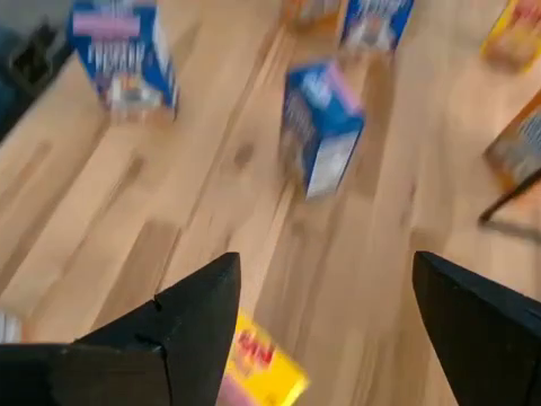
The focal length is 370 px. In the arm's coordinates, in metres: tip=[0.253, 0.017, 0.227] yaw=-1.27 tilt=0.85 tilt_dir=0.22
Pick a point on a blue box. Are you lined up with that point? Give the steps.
Blue box: pixel (375, 17)
Where the gripper would land if lowered straight down: (284, 352)
Offset right in the image ≈ 0.098 m
Offset up in the image ≈ 0.366 m
Image right, in the arm's axes = (cos(yaw), sin(yaw)) = (cos(-1.27), sin(-1.27)) = (0.296, -0.955)
Image up, in the arm's axes = (-sin(yaw), cos(yaw)) = (0.955, 0.296)
Move = offset right × image right + offset up × image up = 0.098 × (0.296, -0.955) + 0.366 × (0.955, 0.296) = (0.379, 0.015) m
New position = tip + move = (0.253, 0.017) + (0.379, 0.015) = (0.632, 0.032) m
Distance to move = √(0.379² + 0.015²) = 0.379 m
Lined up (within 0.02 m)? 0.379 ≥ 0.02, so no
